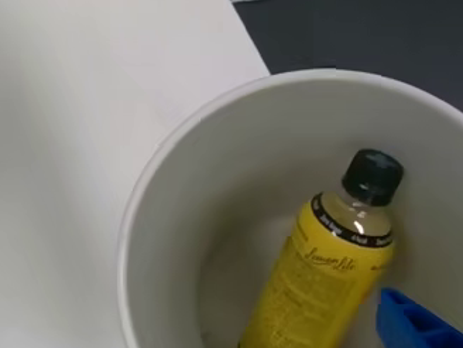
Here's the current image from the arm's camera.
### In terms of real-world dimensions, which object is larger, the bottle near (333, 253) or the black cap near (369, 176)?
bottle

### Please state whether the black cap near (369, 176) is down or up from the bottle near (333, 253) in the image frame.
up

